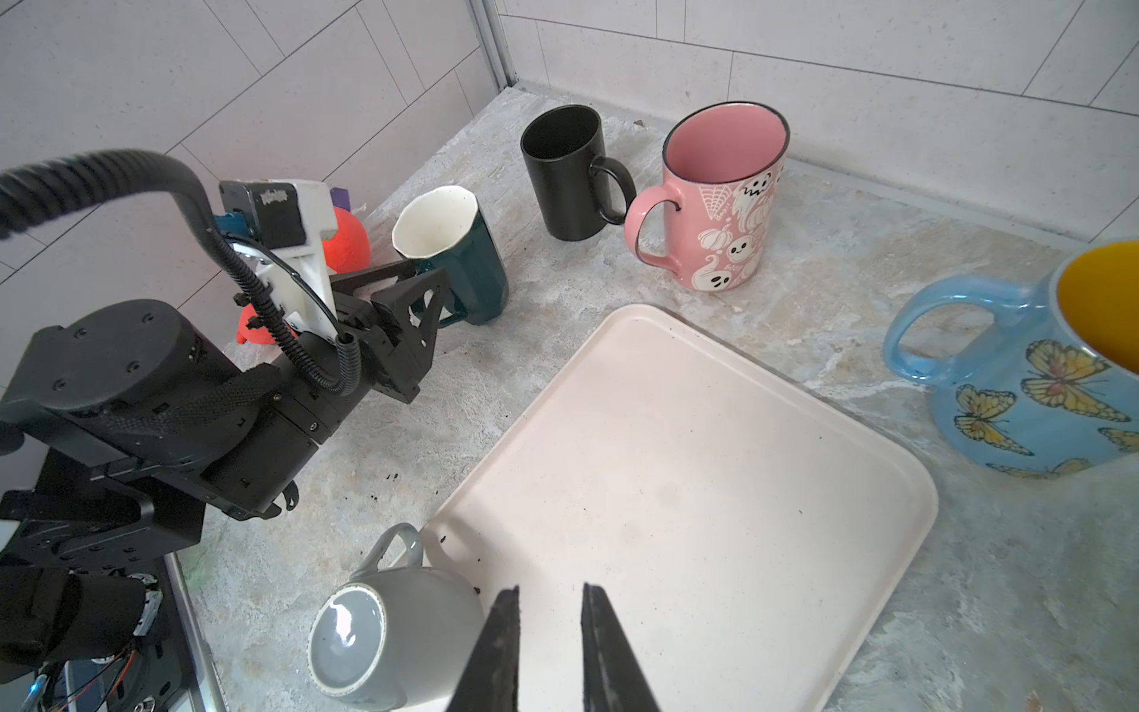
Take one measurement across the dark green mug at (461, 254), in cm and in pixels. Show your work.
True size ≈ 7.6 cm
Endpoints: (418, 272), (493, 242)
Size in the image = √((493 − 418)² + (272 − 242)²) = 81 px
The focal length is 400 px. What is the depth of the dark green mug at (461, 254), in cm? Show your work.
Depth = focal length × true size ÷ size in the image = 400 × 7.6 ÷ 81 = 37.5 cm
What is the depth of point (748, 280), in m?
0.384
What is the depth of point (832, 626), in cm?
25.4
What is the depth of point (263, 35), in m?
0.487
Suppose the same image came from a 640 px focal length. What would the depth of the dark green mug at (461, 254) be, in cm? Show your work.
Depth = focal length × true size ÷ size in the image = 640 × 7.6 ÷ 81 = 60.0 cm
